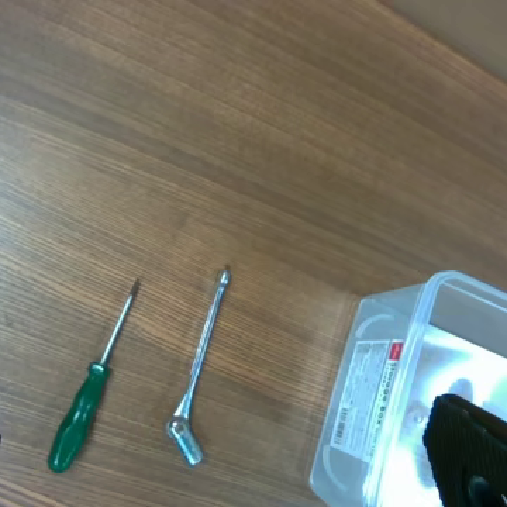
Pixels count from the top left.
Were the container at (447, 337) exchanged with an item placed at the very middle of the picture, in which direction, right or left, would the container at (447, 337) be carried?
(a) left (b) right
(a)
In a 1x2 grid whose cells are indexed by increasing x, which cell contains the container at (447, 337), column 0 or column 1?
(a) column 0 (b) column 1
(b)
